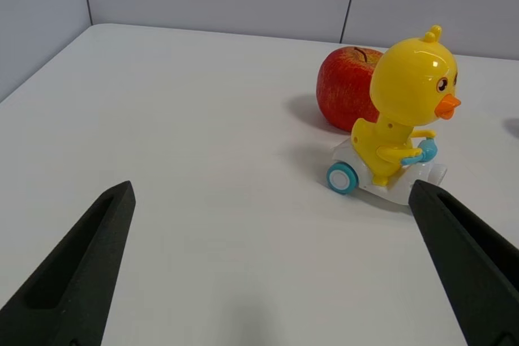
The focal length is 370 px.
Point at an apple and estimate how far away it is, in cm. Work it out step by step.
Position in the image: (348, 65)
Endpoints: (345, 130), (350, 46)
Size in the image = √((350 − 345)² + (130 − 46)²) = 84 px
True size ≈ 7.8 cm
Distance = focal length × true size ÷ size in the image = 370 × 7.8 ÷ 84 = 34.4 cm
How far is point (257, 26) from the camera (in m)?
0.592
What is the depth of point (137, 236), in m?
0.246
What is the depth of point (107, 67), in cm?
45.6
